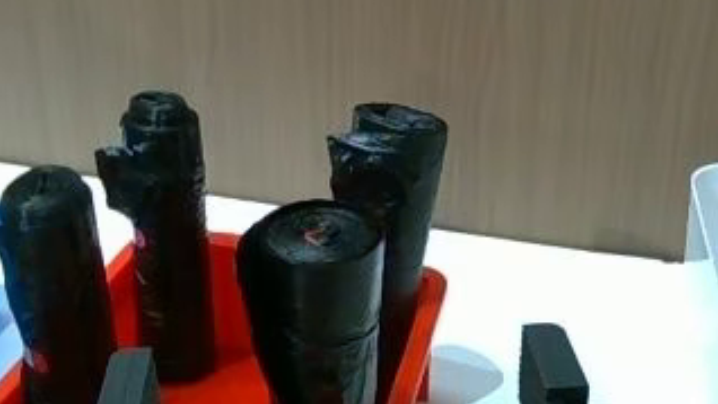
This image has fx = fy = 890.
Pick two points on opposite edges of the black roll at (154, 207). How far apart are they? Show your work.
Real size ≈ 16.0 cm
Opposite edges: (142, 93), (174, 380)
Size in the image = √((174 - 142)² + (380 - 93)²) = 289 px
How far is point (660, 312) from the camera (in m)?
0.551
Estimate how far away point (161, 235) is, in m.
0.456
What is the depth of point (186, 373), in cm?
48.5
